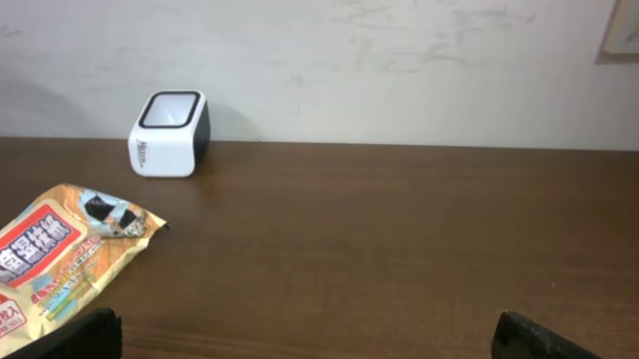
Q1. Please identify which of the scanner and the spot at pixel (91,303) is nearest the camera.
A1. the spot at pixel (91,303)

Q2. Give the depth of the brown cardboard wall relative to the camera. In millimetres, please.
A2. brown cardboard wall not found

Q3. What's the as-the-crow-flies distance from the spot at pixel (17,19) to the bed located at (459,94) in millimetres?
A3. no bed in this image

